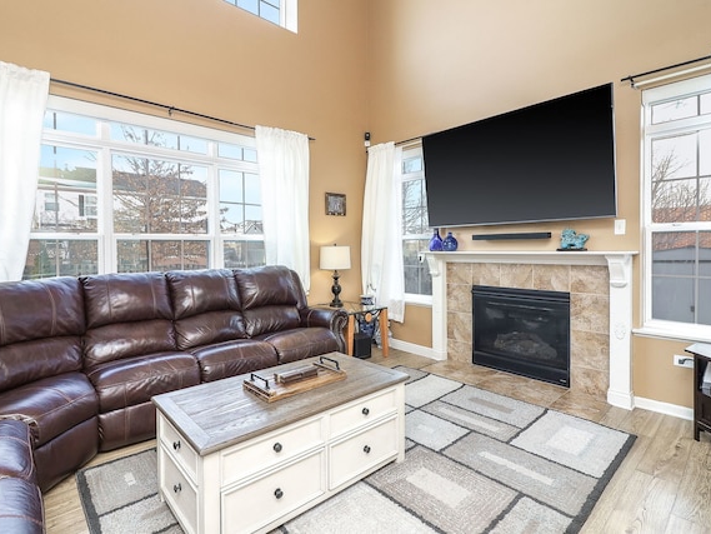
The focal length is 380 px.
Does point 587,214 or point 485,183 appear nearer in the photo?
point 587,214

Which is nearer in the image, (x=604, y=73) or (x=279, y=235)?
(x=604, y=73)

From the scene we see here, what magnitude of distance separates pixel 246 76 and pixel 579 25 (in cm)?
303

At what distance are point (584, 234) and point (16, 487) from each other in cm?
370

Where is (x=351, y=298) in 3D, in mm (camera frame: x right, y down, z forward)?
(-49, 395, 4852)

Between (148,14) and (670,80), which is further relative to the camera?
(148,14)

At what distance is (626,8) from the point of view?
2.88m

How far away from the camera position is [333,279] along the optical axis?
4668 mm

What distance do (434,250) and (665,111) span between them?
2156 millimetres

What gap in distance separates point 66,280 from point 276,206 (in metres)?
1.91

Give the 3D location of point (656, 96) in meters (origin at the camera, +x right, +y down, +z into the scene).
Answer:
(2.18, -1.23, 2.78)

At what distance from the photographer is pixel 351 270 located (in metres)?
4.89

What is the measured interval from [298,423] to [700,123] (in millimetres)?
3297

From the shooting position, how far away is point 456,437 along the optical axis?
8.16ft

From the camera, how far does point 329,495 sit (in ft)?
6.10

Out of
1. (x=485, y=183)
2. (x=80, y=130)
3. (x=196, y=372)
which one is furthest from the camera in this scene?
(x=485, y=183)

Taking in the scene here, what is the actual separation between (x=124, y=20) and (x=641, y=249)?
177 inches

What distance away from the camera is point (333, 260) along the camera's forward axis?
4.24 m

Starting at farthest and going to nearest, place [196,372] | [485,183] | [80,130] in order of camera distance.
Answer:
[485,183] → [80,130] → [196,372]

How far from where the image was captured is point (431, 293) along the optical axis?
4.46 meters

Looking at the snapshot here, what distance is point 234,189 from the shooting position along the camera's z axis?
3.95m

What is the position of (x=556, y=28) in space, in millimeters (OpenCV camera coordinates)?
(1710, -2030, 3272)

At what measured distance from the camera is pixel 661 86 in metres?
2.76
